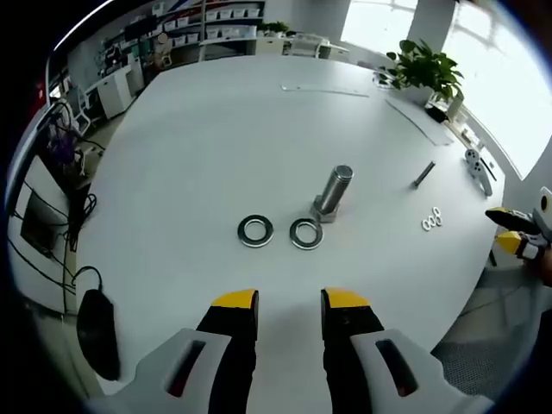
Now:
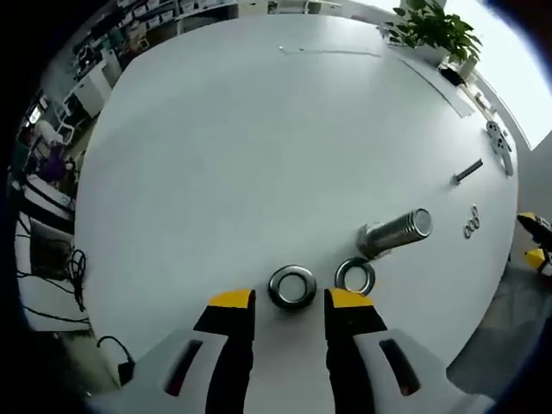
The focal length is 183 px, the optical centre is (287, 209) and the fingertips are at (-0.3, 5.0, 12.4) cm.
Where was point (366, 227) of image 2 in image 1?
[317, 197]
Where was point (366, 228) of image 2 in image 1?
[316, 198]
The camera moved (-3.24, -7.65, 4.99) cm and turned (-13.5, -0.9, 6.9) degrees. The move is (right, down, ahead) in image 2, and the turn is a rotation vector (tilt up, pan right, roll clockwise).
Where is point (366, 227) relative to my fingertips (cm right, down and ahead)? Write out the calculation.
Same point in image 1: (317, 197)
Lens distortion: small
Without the rotation = (317, 197) rotated by (13.5, 0.9, -6.9) degrees = (317, 148)
Parallax in y = 148 - 227 = -79 px
Pixels from centre = 148 - 209 = -61 px
Depth = (focal length × move down - pixels from centre × move ahead) / parallax = (183 × (-7.65) - (-61) × 4.99) / (-79) = (-1399.95 - (-304.39)) / (-79) = -1095.56 / (-79) = 13.9 cm
Right of the camera ≈ 6.4 cm
Down from the camera ≈ 1.4 cm
Offset = (right, down, depth) - fingertips = (6.4, 1.4, 13.9) - (-0.3, 5.0, 12.4) = (6.7, -3.6, 1.5) cm
Is that point where the fingertips would close? no
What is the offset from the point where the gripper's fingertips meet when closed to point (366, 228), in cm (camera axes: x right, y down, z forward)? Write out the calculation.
Same point in image 1: (316, 198)
Lens distortion: small
Without the rotation = (316, 198) rotated by (13.5, 0.9, -6.9) degrees = (316, 149)
Parallax in y = 149 - 228 = -79 px
Pixels from centre = 149 - 209 = -60 px
Depth = (focal length × move down - pixels from centre × move ahead) / parallax = (183 × (-7.65) - (-60) × 4.99) / (-79) = (-1399.95 - (-299.4)) / (-79) = -1100.55 / (-79) = 13.9 cm
Right of the camera ≈ 6.4 cm
Down from the camera ≈ 1.6 cm
Offset = (right, down, depth) - fingertips = (6.4, 1.6, 13.9) - (-0.3, 5.0, 12.4) = (6.7, -3.4, 1.5) cm
Is that point where the fingertips would close? no
